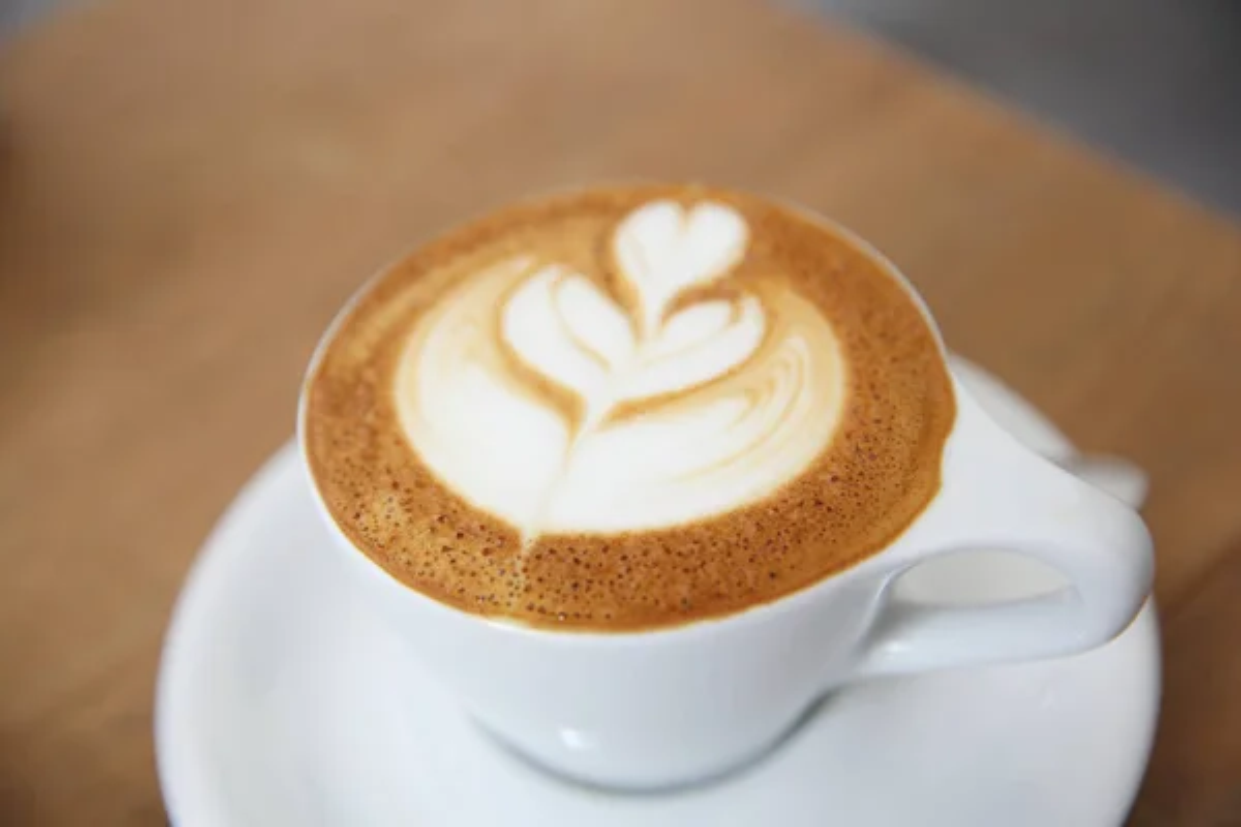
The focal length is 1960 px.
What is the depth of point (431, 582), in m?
0.275
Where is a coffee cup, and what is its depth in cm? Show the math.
Position in the image: (714, 550)
Endpoints: (298, 420), (1148, 563)
Span in pixels = sqrt((1148 - 298)**2 + (563 - 420)**2) = 862 px
Physical span ~ 12.5 cm
Distance = focal length * physical span / span in pixels = 1960 * 12.5 / 862 = 28.4 cm
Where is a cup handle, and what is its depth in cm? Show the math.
Position in the image: (1022, 526)
Endpoints: (861, 650), (1120, 501)
Span in pixels = sqrt((1120 - 861)**2 + (650 - 501)**2) = 299 px
Physical span ~ 4.2 cm
Distance = focal length * physical span / span in pixels = 1960 * 4.2 / 299 = 27.5 cm
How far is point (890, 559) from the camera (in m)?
0.271
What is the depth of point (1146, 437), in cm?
37.2
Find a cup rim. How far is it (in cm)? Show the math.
Position in the image: (625, 633)
Endpoints: (303, 453), (954, 422)
Span in pixels = sqrt((954 - 303)**2 + (453 - 422)**2) = 652 px
Physical span ~ 8.9 cm
Distance = focal length * physical span / span in pixels = 1960 * 8.9 / 652 = 26.8 cm
